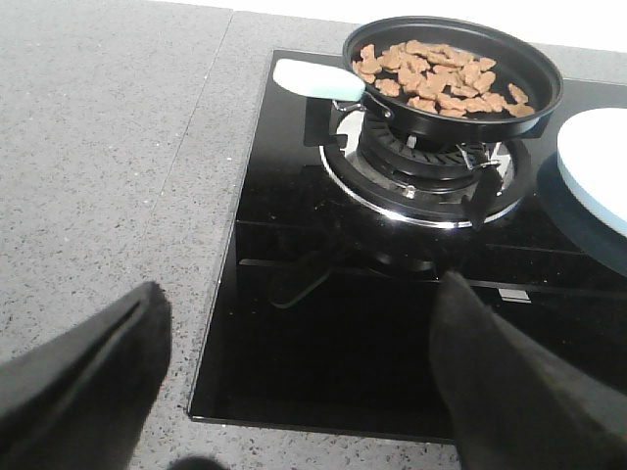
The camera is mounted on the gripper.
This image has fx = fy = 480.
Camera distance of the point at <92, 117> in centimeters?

Approx. 43.5 cm.

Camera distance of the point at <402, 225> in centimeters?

Approx. 36.1 cm.

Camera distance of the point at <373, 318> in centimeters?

Approx. 30.3 cm.

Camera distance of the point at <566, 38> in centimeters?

Approx. 63.2 cm.

